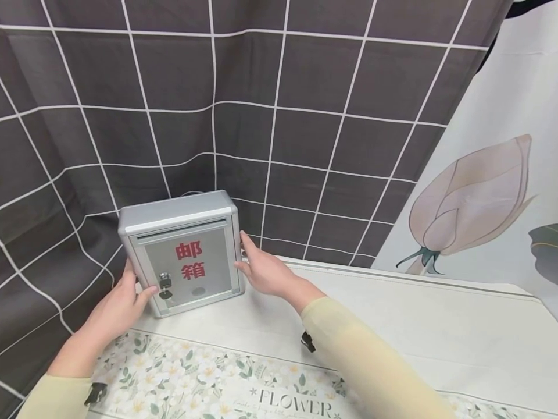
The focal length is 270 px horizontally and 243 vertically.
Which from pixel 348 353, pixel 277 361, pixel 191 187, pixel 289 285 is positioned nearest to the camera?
pixel 348 353

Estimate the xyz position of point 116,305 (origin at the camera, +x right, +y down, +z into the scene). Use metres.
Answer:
(-0.277, 0.182, 0.447)

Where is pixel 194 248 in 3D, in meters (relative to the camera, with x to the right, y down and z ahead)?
(-0.167, 0.084, 0.523)

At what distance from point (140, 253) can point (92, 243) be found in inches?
7.47

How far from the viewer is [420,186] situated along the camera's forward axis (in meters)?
0.589

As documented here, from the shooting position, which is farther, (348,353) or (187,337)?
(187,337)

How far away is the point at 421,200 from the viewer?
0.615 meters

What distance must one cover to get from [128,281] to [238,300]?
0.866ft

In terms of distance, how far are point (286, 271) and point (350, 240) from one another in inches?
10.11

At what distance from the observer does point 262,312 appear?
0.628 metres

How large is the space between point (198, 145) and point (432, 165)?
0.475m

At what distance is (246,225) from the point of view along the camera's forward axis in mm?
722

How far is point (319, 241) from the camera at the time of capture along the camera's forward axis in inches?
28.32

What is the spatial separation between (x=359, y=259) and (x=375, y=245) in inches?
2.89

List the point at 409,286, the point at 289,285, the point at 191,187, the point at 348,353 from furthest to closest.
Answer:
the point at 409,286, the point at 191,187, the point at 289,285, the point at 348,353

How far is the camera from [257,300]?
25.84 inches

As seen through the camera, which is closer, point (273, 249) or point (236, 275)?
point (236, 275)

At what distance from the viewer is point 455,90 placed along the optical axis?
46.5cm

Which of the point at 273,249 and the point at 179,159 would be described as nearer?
the point at 179,159

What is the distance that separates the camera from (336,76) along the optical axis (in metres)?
0.469

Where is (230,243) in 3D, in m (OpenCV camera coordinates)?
(-0.102, 0.078, 0.561)

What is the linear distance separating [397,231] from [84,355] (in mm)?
661

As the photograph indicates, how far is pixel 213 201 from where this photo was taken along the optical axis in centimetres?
52.6
